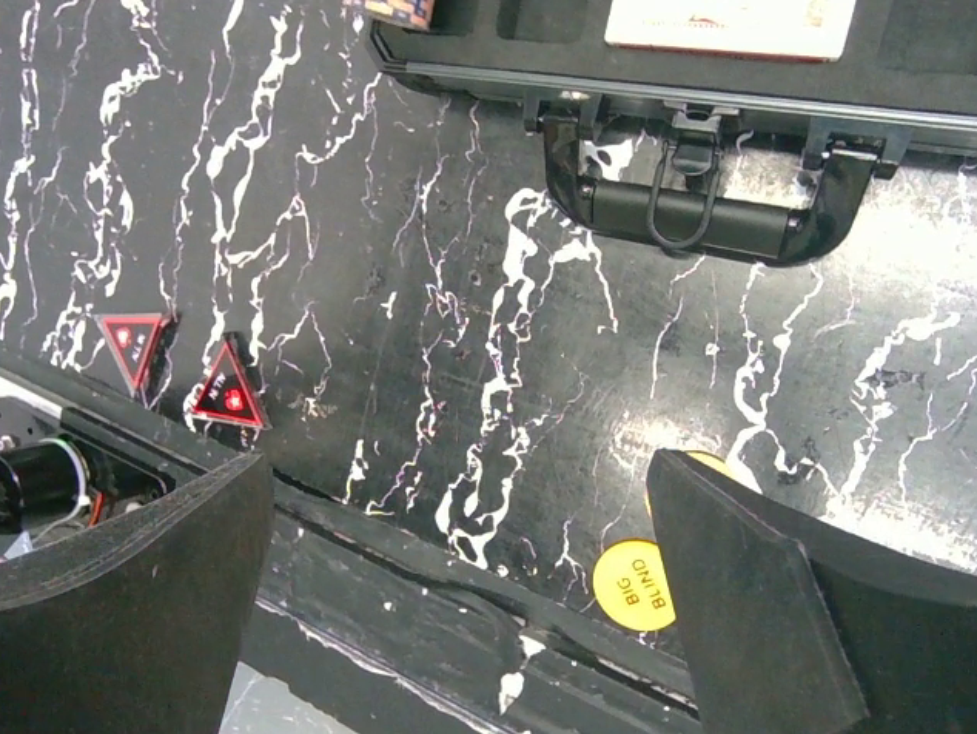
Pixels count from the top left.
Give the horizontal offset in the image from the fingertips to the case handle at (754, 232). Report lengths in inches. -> Right by 5.2 inches
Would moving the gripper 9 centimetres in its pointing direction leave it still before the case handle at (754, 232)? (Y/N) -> Y
